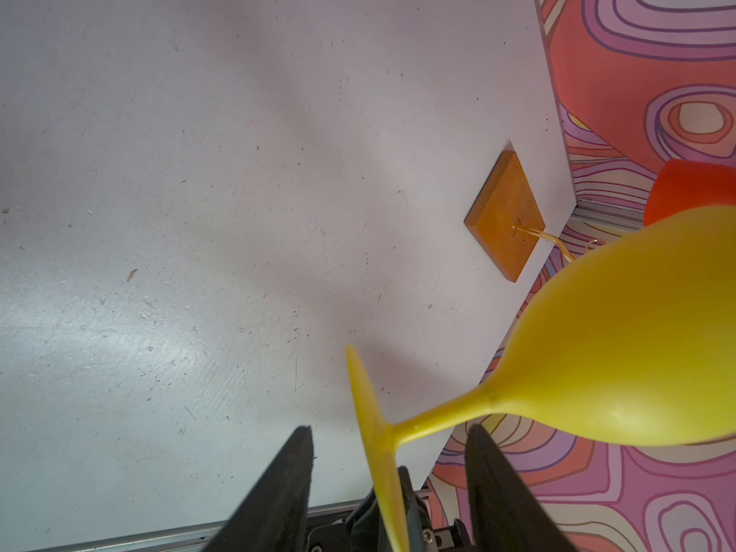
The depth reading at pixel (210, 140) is 23.0 cm.
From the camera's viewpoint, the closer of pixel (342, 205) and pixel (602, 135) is pixel (342, 205).
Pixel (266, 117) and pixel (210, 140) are 4.5 cm apart.
